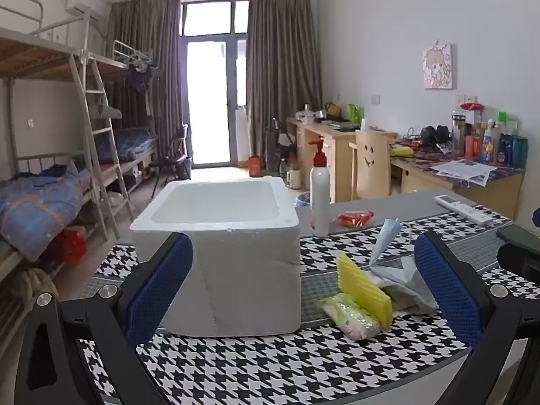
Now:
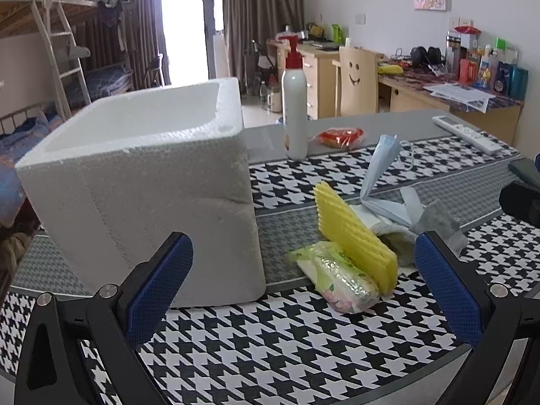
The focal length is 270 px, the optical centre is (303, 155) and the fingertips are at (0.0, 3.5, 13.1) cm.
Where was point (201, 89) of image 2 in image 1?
[258, 186]
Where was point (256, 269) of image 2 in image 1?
[298, 308]
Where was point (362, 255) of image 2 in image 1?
[368, 302]
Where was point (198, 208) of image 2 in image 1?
[268, 266]
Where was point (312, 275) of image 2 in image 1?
[333, 315]
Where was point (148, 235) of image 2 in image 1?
[232, 284]
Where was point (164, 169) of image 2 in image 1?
[253, 243]
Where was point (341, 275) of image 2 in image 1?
[354, 314]
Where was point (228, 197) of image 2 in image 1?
[288, 260]
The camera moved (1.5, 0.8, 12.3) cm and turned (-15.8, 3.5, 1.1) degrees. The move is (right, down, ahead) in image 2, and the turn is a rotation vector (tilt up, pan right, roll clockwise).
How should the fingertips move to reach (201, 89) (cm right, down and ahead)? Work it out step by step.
In image 1: (258, 186)
Lens distortion: too large to triangulate
Estimated depth ≈ 27.0 cm
Right of the camera ≈ -10.9 cm
Down from the camera ≈ -7.1 cm
Offset = (right, down, depth) - fingertips = (-10.9, -7.1, 27.0) - (0.0, 3.5, 13.1) = (-10.9, -10.6, 13.9) cm
Would closing now pinch that exact spot? no
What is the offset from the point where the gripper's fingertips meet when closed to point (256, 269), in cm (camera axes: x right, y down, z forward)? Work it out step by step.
In image 1: (298, 308)
Lens distortion: too large to triangulate
Estimated depth ≈ 19.8 cm
Right of the camera ≈ -3.7 cm
Down from the camera ≈ 9.1 cm
Offset = (right, down, depth) - fingertips = (-3.7, 9.1, 19.8) - (0.0, 3.5, 13.1) = (-3.7, 5.6, 6.7) cm
Would closing now pinch that exact spot? no
